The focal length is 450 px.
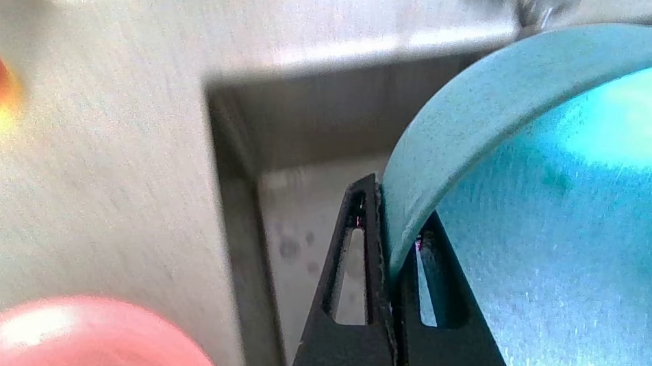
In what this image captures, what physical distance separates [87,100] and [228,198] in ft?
0.42

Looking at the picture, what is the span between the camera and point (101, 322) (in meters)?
0.27

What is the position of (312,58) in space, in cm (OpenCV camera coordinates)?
(-1.1, -10.3, 37.6)

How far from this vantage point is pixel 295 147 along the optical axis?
507mm

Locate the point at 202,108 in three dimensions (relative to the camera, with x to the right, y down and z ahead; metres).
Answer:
(-0.095, -0.057, 0.350)

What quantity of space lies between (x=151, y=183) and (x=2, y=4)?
210 mm

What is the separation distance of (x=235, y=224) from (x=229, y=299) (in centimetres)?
8.5

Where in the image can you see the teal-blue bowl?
(583, 232)

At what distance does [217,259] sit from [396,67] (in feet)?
0.77

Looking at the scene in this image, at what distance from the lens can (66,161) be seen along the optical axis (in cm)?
32.8

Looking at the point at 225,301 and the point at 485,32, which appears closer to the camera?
the point at 225,301

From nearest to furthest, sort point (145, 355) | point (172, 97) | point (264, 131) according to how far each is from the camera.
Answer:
point (145, 355)
point (172, 97)
point (264, 131)

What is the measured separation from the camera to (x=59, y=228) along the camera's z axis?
0.31 m

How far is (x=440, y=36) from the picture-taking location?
38.9 cm

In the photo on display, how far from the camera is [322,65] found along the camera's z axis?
38.1 centimetres

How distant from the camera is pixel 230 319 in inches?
11.35

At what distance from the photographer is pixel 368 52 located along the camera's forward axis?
38.2cm

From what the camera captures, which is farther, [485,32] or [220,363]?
[485,32]
